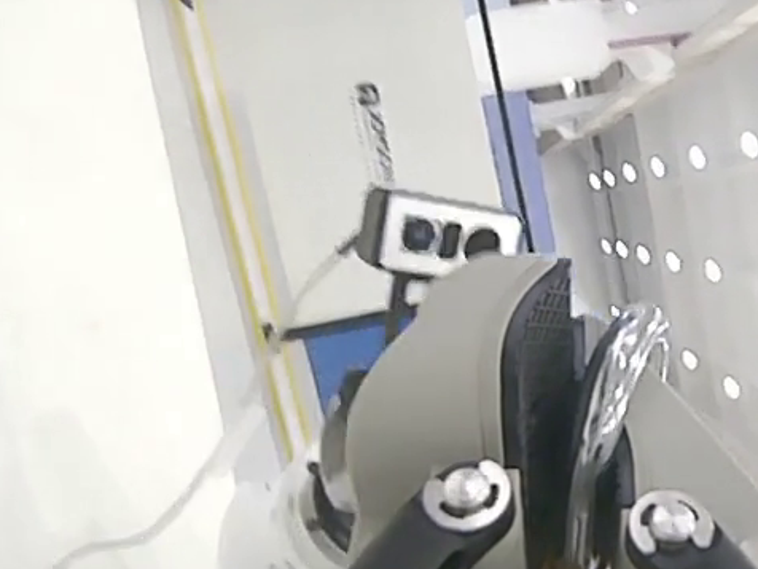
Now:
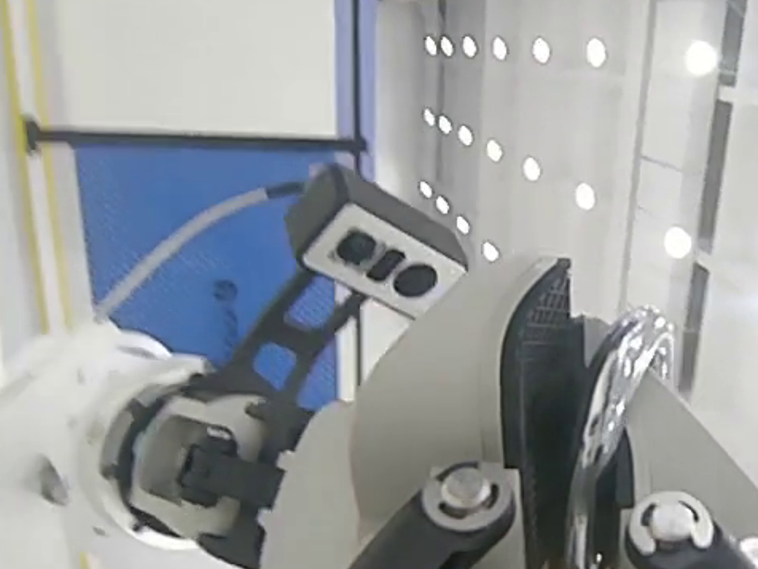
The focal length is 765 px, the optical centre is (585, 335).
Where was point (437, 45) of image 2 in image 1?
[600, 179]
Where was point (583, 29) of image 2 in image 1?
[733, 126]
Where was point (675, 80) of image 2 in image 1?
out of view
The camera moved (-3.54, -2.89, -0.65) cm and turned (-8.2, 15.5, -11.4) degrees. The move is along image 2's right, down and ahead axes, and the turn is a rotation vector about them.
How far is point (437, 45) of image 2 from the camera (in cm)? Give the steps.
Match in image 1: (600, 179)
Lens distortion: small
With the camera's turn undone = (600, 179) rotated by (8.2, -15.5, 11.4) degrees = (431, 40)
Shift in x = 431 - 437 = -6 px, too small to triangulate
Estimated depth ≈ 768.6 cm
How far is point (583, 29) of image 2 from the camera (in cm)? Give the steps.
Match in image 1: (733, 126)
Lens distortion: small
With the camera's turn undone = (733, 126) rotated by (8.2, -15.5, 11.4) degrees = (578, 23)
Shift in y = 23 - 29 = -6 px, too small to triangulate
Estimated depth ≈ 628.1 cm
